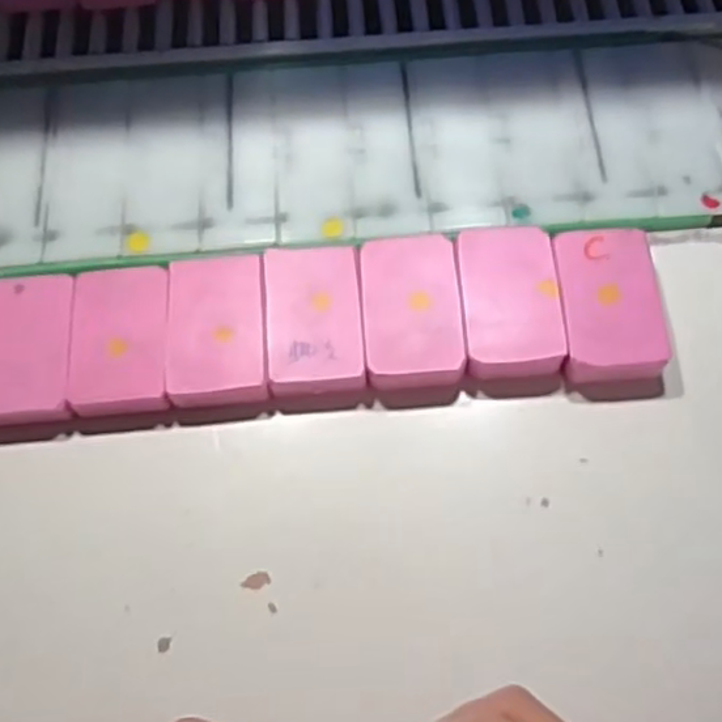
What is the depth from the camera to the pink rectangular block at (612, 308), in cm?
39.6
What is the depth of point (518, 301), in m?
0.38
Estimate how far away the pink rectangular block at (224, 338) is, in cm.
38.7
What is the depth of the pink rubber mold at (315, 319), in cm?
38.9
